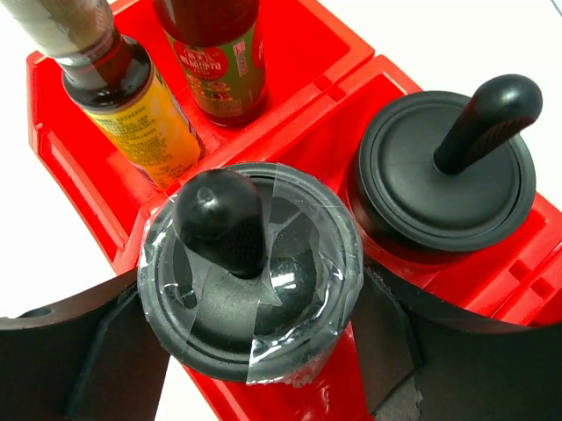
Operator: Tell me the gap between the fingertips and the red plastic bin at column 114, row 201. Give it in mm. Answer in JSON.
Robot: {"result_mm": 113}
